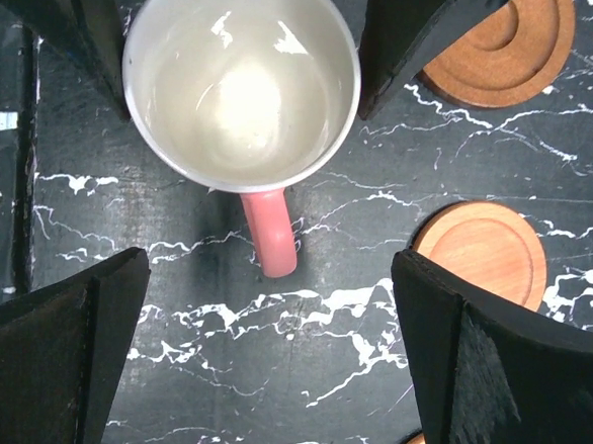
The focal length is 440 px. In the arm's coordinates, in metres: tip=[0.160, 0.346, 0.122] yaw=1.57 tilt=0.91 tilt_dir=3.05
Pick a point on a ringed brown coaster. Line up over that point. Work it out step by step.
Ringed brown coaster: pixel (502, 62)
Spot straight below the gripper: (253, 242)
Error right in the image ≈ 0.149 m
Error up in the image ≈ 0.106 m
Image right, in the arm's axes = (cos(yaw), sin(yaw)) = (cos(1.57), sin(1.57)) = (0.001, 1.000)
Image up, in the arm's axes = (-sin(yaw), cos(yaw)) = (-1.000, 0.001)
Move = error right × image right + error up × image up = 0.149 × (0.001, 1.000) + 0.106 × (-1.000, 0.001) = (-0.106, 0.149) m
New position = tip + move = (0.160, 0.346) + (-0.106, 0.149) = (0.054, 0.495) m
Distance to move = √((-0.106)² + 0.149²) = 0.183 m
Lined up before moving (within 0.02 m)? 0.183 ≥ 0.02, so no
